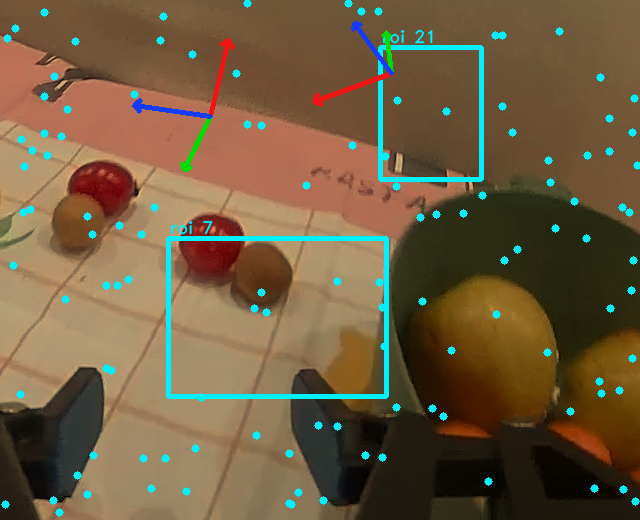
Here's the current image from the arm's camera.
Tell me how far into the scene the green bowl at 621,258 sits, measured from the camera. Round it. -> Around 11 inches
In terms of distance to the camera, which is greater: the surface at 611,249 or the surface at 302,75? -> The surface at 302,75
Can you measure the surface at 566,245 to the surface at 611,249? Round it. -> Around 1 inch
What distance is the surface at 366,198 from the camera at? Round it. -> Around 15 inches
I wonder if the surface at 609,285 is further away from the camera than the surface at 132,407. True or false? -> True
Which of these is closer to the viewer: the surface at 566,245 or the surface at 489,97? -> The surface at 566,245
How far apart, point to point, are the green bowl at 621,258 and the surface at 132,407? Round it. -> Around 9 inches
